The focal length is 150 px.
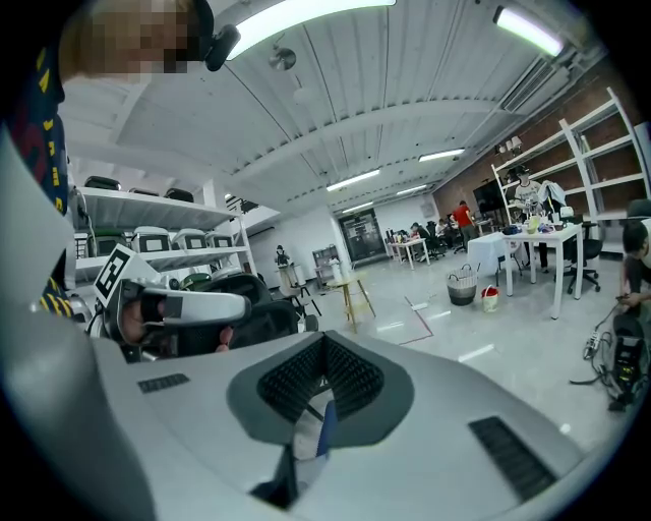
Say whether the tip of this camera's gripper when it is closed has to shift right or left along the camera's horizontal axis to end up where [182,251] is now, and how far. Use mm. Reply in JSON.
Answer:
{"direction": "left", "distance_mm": 1142}

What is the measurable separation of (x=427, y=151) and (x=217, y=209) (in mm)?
4783

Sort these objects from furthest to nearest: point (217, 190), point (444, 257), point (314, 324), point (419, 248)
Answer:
point (419, 248)
point (444, 257)
point (217, 190)
point (314, 324)

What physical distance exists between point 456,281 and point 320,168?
3.236 meters

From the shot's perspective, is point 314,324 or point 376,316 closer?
point 314,324

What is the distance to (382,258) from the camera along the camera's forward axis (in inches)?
192.86

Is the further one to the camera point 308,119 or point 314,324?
point 308,119

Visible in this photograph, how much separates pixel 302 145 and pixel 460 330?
10.405 ft

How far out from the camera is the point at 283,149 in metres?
2.108

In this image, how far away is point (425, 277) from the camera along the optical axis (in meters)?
3.032

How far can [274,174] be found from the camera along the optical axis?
110.27 inches

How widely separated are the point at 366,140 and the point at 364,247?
10.143ft

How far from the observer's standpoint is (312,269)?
4794mm

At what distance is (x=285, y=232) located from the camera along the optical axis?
485.9cm

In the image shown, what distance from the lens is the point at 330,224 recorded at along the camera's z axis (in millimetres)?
4656

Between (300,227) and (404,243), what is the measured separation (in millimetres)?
3148

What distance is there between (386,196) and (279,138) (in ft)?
13.076

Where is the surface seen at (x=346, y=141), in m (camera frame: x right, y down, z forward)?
(0.384, -2.088, 2.408)

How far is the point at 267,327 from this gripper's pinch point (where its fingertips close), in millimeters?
618

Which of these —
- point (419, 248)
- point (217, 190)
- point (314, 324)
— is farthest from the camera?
point (419, 248)

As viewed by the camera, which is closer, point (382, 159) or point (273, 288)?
point (382, 159)

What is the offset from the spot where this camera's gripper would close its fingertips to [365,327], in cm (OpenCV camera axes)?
(57.4, 94.2, 189.7)

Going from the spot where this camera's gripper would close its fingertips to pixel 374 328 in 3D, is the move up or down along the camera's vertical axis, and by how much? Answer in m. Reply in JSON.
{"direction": "down", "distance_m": 0.914}

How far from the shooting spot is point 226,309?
11.9cm

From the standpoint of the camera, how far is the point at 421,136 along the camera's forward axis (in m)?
2.476

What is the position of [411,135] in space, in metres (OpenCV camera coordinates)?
(1.779, -2.491, 2.435)

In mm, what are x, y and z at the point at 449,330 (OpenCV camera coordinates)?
(1325, 791, 1284)
